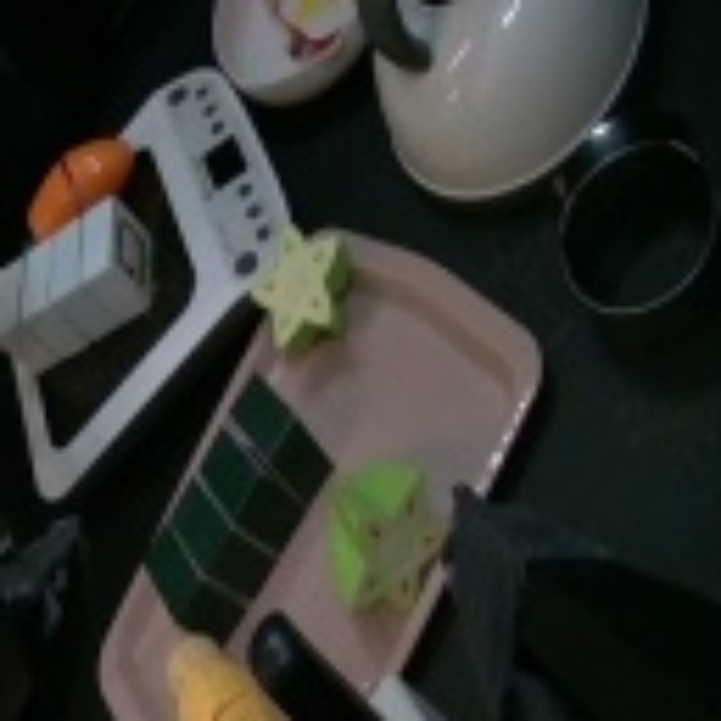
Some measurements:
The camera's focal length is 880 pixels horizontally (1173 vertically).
### How far from the camera would you say point [695, 544] is?
32.6 centimeters

### How far from the camera would you say point [651, 438] is?
34.8 centimeters

### What's the depth to point [595, 332]?
37.4 centimeters

### Calculate the distance from point [695, 544] to point [651, 438].
3.5 centimeters

### Which has the lower depth value, point [176, 438] or point [533, 360]?
Point [533, 360]

